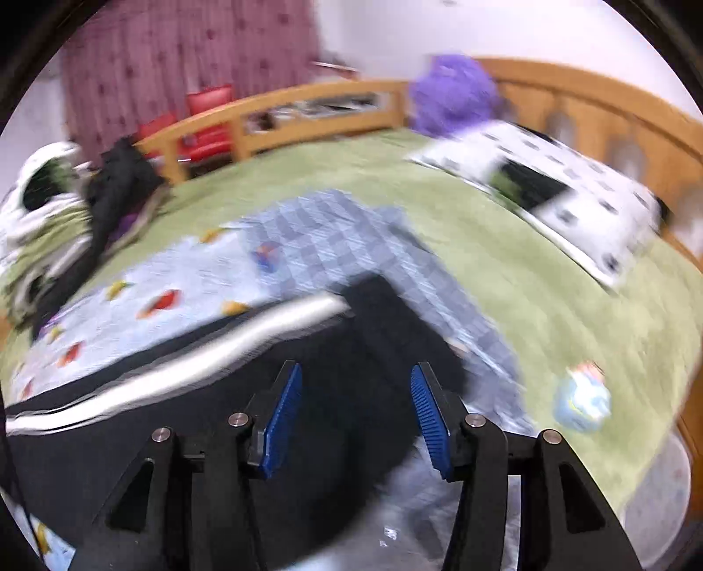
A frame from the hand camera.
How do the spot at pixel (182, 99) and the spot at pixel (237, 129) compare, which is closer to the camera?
the spot at pixel (237, 129)

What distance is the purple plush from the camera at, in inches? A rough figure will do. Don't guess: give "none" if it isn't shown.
roughly 26 inches

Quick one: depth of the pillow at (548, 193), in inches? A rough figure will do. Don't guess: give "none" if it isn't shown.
roughly 15 inches

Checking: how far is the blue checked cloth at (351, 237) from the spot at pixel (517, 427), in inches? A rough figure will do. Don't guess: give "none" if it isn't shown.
roughly 12 inches

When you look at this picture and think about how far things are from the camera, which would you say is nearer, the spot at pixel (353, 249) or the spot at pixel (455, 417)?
the spot at pixel (455, 417)

